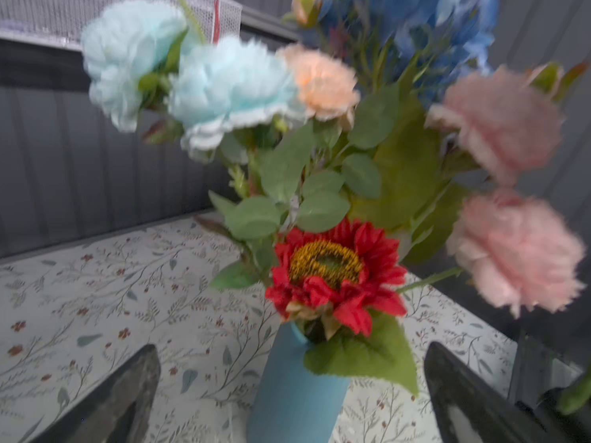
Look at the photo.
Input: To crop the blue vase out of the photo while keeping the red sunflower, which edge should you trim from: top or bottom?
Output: bottom
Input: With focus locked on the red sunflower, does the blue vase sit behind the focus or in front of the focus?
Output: behind the focus
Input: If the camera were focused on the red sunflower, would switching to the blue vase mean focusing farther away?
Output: yes
